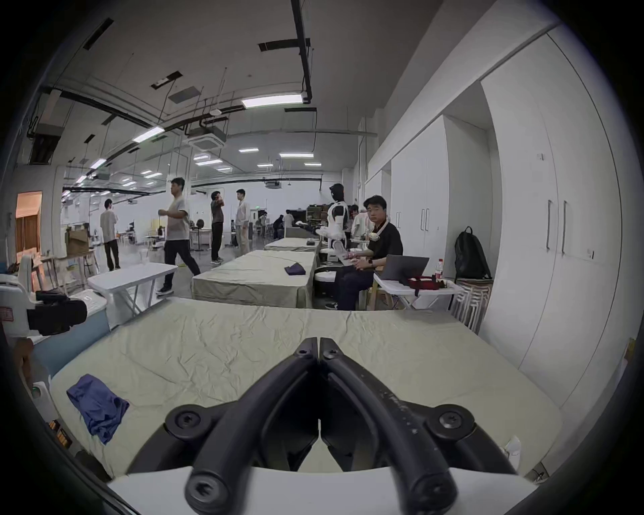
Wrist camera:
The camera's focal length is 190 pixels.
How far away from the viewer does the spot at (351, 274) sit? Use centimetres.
173.4 centimetres.
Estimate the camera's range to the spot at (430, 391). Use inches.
19.1 inches.
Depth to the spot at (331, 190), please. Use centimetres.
250.1 centimetres.
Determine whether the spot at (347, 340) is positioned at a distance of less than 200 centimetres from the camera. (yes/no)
Yes.
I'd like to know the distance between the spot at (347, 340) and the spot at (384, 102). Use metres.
6.914 metres.
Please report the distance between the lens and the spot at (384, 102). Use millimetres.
4629 millimetres.
